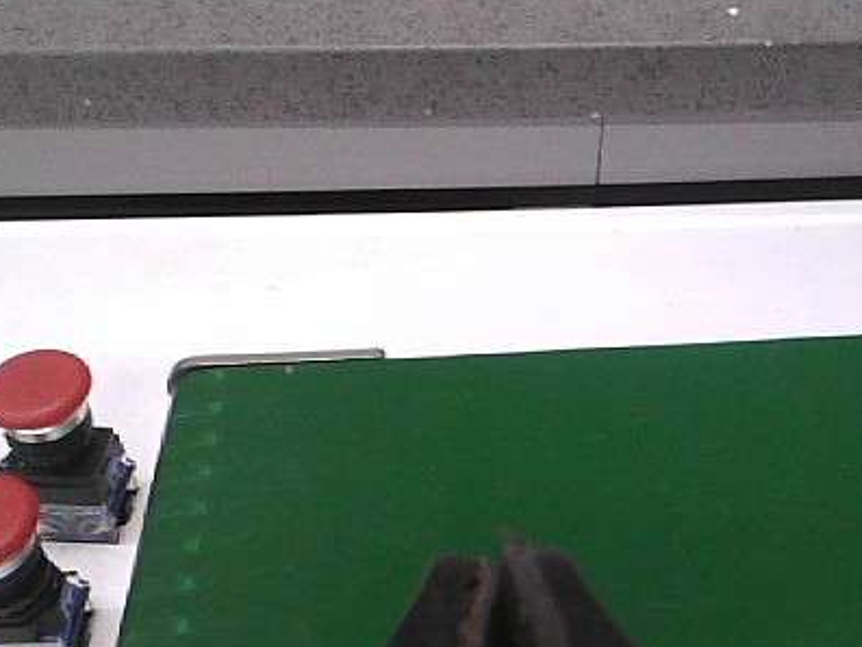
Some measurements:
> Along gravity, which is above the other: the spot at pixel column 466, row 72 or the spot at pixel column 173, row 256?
spot at pixel column 466, row 72
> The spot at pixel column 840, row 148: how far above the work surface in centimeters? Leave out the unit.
2.9
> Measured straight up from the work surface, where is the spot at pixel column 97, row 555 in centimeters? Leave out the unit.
0.0
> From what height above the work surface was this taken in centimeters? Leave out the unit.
34.0
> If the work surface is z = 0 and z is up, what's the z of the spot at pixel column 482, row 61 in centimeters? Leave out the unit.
8.8
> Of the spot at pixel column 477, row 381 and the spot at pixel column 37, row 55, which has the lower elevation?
spot at pixel column 477, row 381
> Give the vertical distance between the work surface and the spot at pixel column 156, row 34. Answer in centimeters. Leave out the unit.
9.7
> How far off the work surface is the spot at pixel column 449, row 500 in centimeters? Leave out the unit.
6.7
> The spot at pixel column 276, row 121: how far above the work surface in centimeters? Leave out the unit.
5.5
